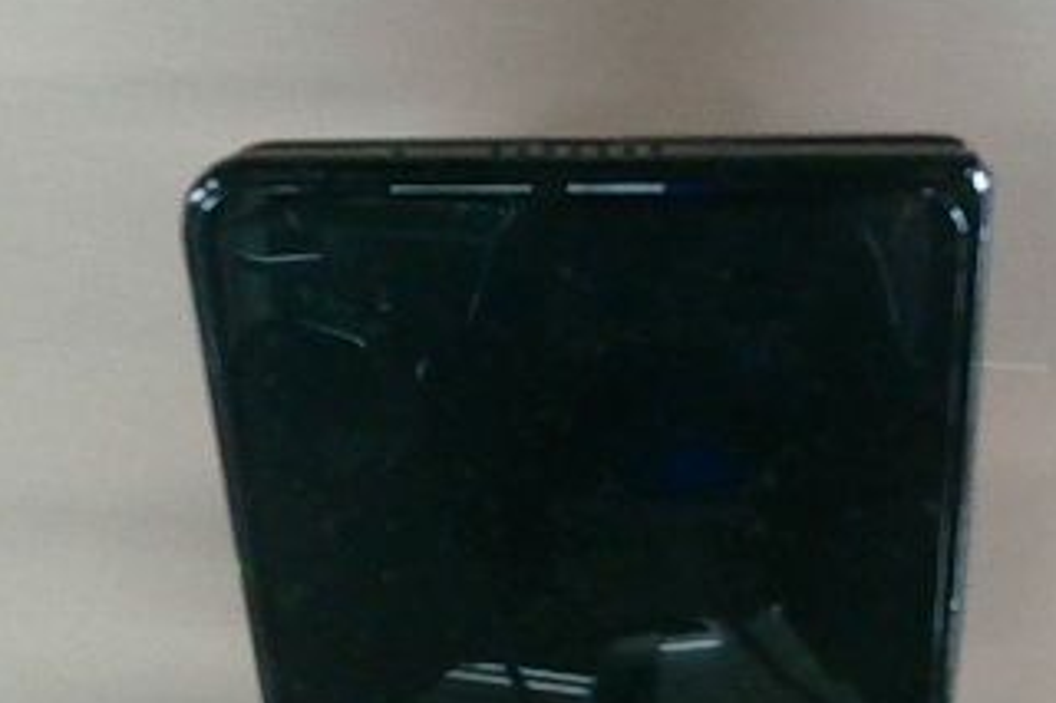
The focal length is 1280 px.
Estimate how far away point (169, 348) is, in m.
0.206
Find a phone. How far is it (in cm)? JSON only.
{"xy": [595, 427], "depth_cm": 11.7}
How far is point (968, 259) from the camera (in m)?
0.112
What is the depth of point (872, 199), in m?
0.110
